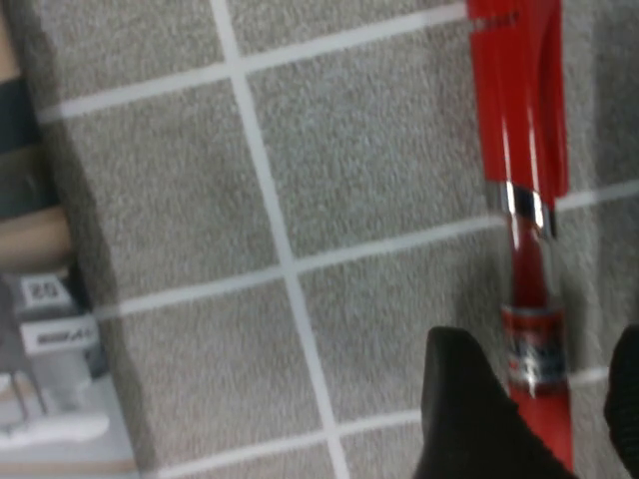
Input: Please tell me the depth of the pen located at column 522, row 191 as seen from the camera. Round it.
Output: I'd say 11 cm.
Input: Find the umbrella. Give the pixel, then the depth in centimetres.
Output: This photo doesn't show any umbrella.
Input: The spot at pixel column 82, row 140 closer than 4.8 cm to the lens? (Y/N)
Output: N
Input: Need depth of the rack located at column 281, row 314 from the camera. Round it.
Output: This photo doesn't show any rack.
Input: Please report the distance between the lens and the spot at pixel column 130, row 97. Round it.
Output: Roughly 12 cm.
